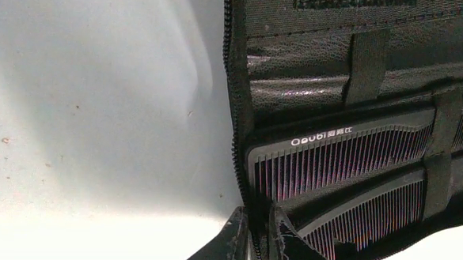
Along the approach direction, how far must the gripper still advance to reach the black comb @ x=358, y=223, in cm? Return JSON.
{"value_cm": 0.7}
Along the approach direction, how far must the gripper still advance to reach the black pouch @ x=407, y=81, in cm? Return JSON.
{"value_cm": 4.7}
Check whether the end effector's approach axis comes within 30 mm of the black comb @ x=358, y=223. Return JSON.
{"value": false}
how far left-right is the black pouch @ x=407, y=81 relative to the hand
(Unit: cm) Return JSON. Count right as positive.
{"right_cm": 6.6}
